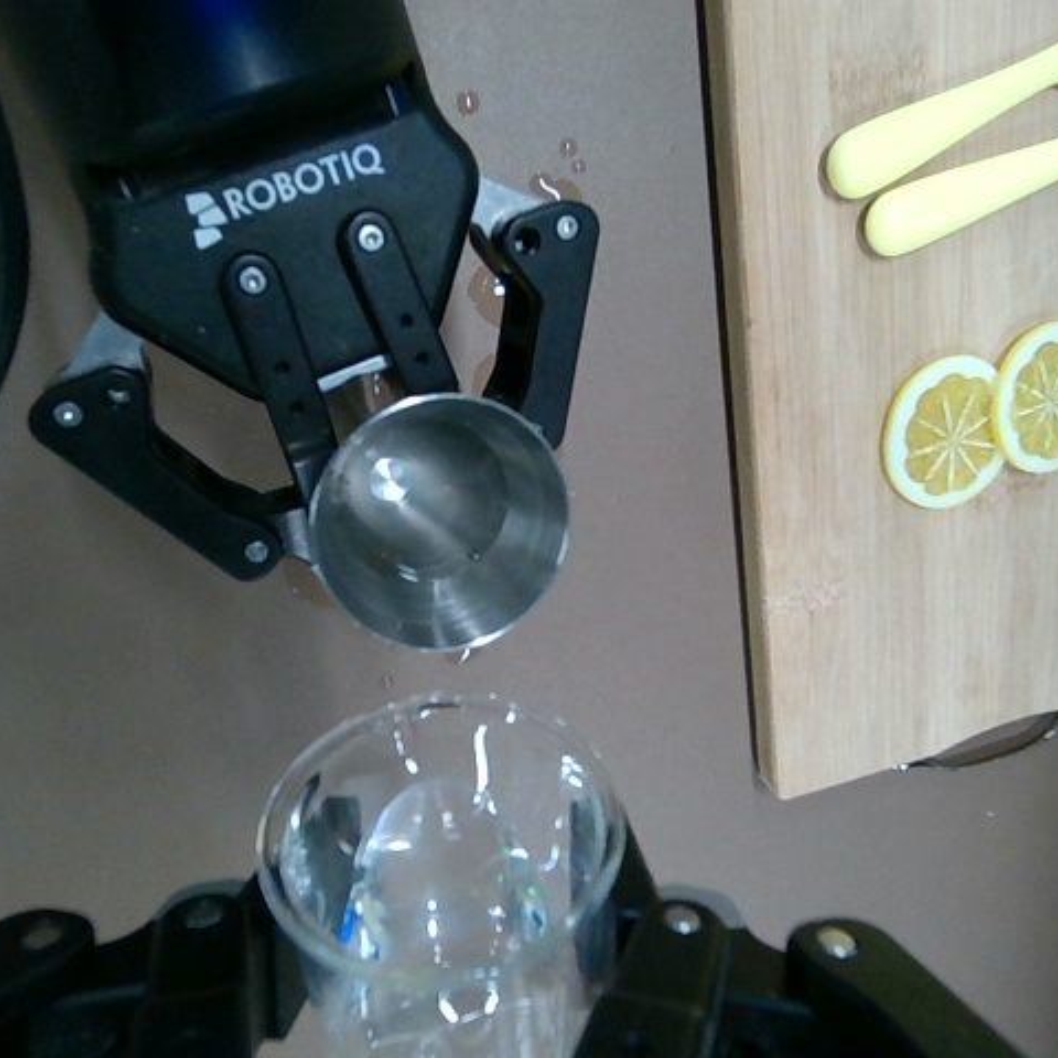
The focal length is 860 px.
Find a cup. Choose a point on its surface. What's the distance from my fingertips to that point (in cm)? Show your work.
Where the fingertips would meet: pixel (472, 843), depth ≈ 16.4 cm
Cup: pixel (441, 838), depth ≈ 14.3 cm
Forward = object depth - fingertip depth = 14.3 - 16.4 = -2.1 cm
Right of the fingertips ≈ -0.4 cm
Down from the fingertips ≈ -0.8 cm
Total distance = √(forward² + right² + down²) = √((-2.1)² + (-0.4)² + (-0.8)²) = 2.3 cm
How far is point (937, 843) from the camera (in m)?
0.41
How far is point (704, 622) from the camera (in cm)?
34.6
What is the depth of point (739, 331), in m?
0.30
